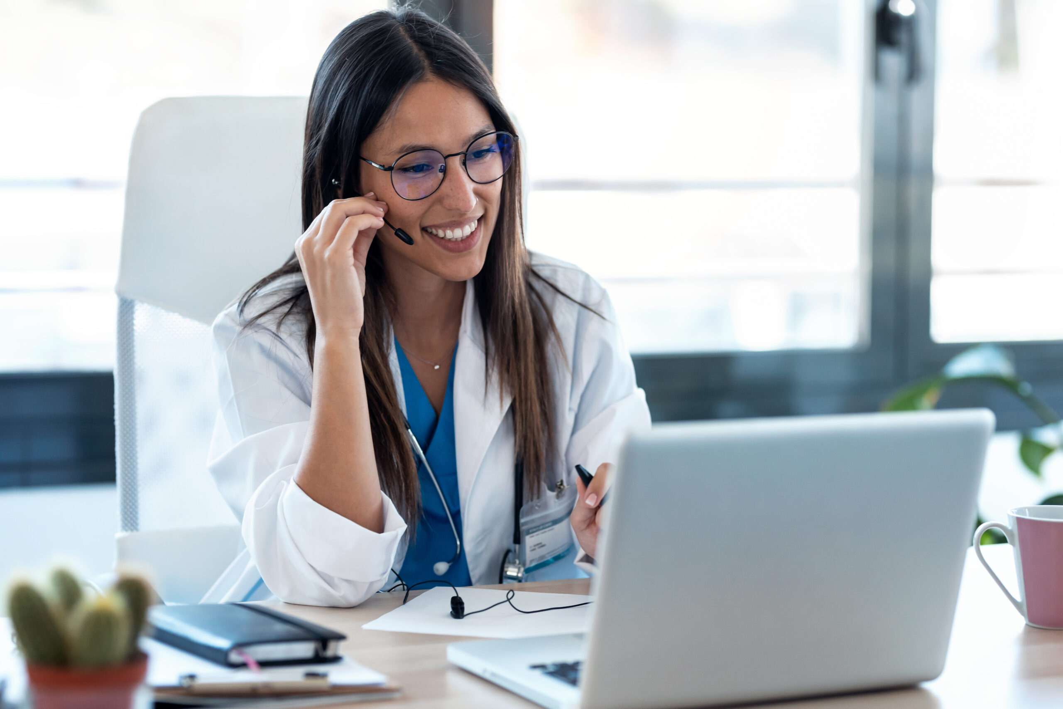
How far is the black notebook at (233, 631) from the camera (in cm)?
221.9
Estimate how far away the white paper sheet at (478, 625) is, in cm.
234.9
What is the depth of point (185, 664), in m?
2.20
